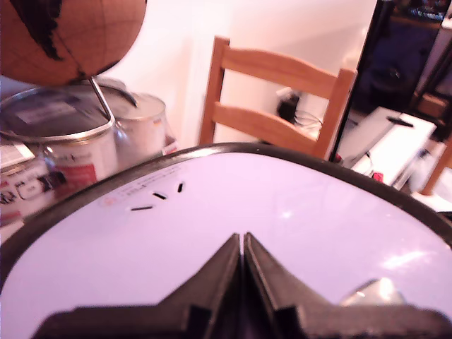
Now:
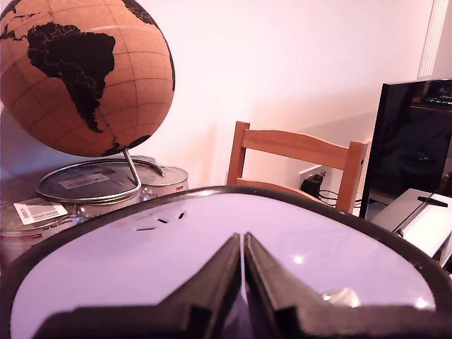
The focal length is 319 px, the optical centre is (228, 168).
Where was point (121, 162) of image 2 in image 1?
[85, 88]
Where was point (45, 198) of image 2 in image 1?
[4, 137]
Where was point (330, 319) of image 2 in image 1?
on the gripper
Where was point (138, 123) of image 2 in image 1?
[106, 47]
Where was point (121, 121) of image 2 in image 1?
[85, 46]
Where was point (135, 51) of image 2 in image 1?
out of view
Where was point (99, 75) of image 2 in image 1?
out of view
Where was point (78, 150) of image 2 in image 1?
[35, 79]
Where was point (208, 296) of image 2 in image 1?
on the gripper
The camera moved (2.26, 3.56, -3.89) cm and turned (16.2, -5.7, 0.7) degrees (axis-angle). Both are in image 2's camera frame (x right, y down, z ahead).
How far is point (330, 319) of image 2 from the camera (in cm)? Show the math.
In image 1: it moves with the camera, so can't triangulate
Estimated depth: about 5.4 cm
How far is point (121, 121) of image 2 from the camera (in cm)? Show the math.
In image 1: (85, 46)
Lens distortion: small
Corrected for the turn = (85, 46) rotated by (-16.2, 5.7, -0.7) degrees = (128, 146)
Shift in y = 146 - 121 = 25 px
Pixels from centre = 146 - 168 = -22 px
Depth = (focal length * move down - pixels from centre * move ahead) / shift = (319 * 3.56 - (-22) * (-3.89)) / 25 = (1135.64 - 85.58) / 25 = 1050.06 / 25 = 42.0 cm
